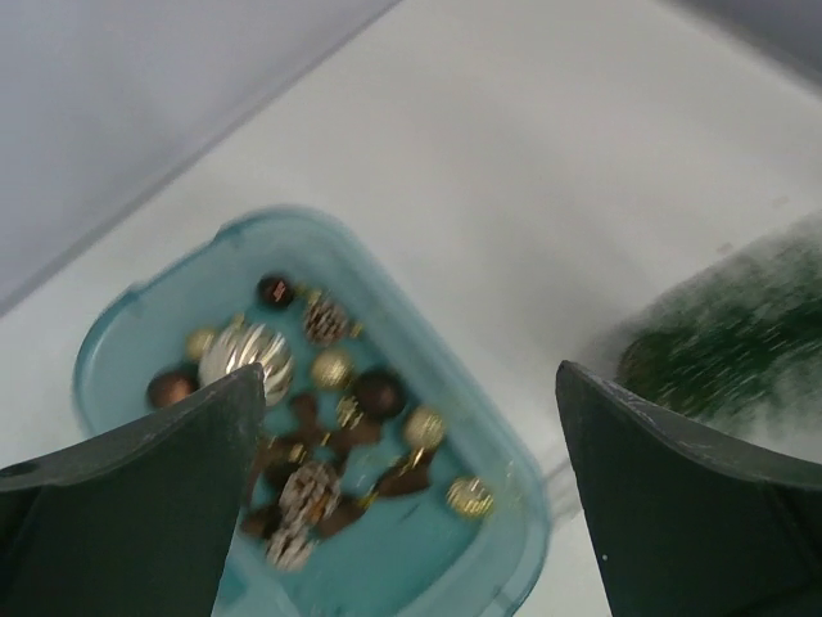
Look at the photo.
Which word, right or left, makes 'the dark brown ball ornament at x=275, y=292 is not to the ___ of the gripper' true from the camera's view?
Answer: Right.
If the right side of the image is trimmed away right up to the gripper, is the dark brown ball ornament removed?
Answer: No.
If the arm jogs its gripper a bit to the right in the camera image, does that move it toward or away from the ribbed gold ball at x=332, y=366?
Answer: Away from.
